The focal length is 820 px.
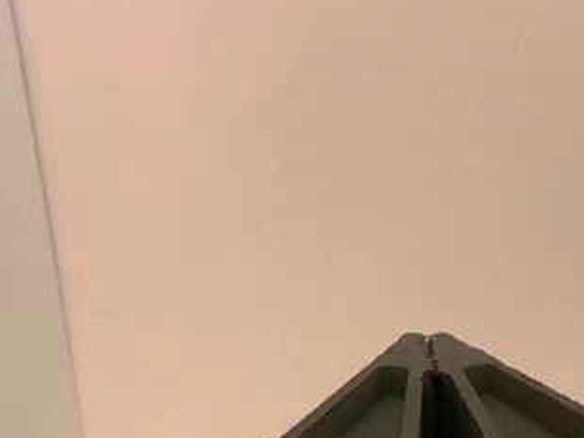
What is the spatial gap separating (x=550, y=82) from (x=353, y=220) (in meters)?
0.171

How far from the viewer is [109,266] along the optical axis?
2.104 ft

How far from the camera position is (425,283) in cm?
61.2

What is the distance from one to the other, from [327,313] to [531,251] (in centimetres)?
16.2

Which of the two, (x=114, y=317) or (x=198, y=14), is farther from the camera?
(x=114, y=317)

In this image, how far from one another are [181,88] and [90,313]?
0.197m

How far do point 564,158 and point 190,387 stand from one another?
13.43 inches

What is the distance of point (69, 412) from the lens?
2.189ft

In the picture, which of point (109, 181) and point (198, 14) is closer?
point (198, 14)

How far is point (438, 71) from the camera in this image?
0.559 m

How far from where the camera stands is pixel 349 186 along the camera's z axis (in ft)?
1.950

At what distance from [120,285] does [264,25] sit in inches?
9.02

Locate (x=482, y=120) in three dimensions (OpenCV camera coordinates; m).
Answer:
(0.134, -0.069, 0.565)

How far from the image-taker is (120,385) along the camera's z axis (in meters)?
0.676

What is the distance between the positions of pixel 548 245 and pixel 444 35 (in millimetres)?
173

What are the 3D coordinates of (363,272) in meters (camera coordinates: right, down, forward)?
(0.055, 0.040, 0.615)

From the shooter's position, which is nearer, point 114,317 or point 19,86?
point 19,86

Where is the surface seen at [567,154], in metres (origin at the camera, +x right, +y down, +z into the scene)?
(0.196, -0.046, 0.566)

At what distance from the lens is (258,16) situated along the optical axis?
1.850 ft

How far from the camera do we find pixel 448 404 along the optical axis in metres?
0.118

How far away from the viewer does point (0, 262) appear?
56.7 centimetres
